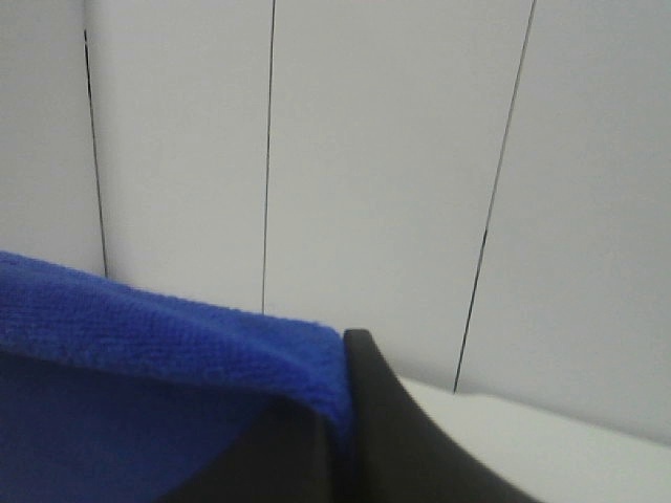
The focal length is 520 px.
1. Which is closest to the camera between the spot at (120, 261) and the spot at (646, 108)?
The spot at (646, 108).
2. depth check: the spot at (526, 334) beyond the spot at (94, 150)? Return a boolean.
False
3. I want to know how far the spot at (390, 108) is from the camera. Report lengths in centimetres.
Approx. 80.1 cm.
4. How much is the distance from the spot at (599, 29) to the spot at (120, 261)? Report lengths in centimetres.
Approx. 99.5 cm.
